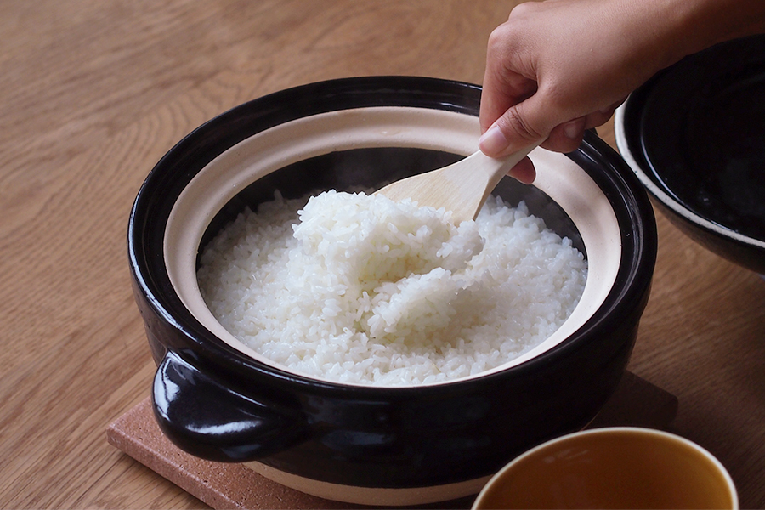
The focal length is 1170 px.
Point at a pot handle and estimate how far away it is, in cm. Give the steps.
Position in the image: (218, 416)
Endpoints: (152, 389), (295, 444)
Size in the image = sqrt((295 - 152)**2 + (444 - 389)**2) = 153 px
Physical size ~ 6.2 cm
Distance from the camera = focal length * physical size / size in the image = 1170 * 6.2 / 153 = 47.4 cm
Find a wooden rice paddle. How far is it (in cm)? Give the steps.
Position in the image: (456, 184)
Endpoints: (375, 193), (535, 145)
Size in the image = sqrt((535 - 375)**2 + (193 - 145)**2) = 167 px
Physical size ~ 8.4 cm
Distance from the camera = focal length * physical size / size in the image = 1170 * 8.4 / 167 = 58.9 cm
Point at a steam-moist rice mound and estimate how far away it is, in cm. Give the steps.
Position in the image: (388, 286)
Endpoints: (201, 283), (582, 290)
Size in the image = sqrt((582 - 201)**2 + (290 - 283)**2) = 381 px
Physical size ~ 18.1 cm
Distance from the camera = focal length * physical size / size in the image = 1170 * 18.1 / 381 = 55.6 cm
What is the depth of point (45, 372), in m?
0.612
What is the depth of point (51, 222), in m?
0.703
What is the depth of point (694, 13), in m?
0.518
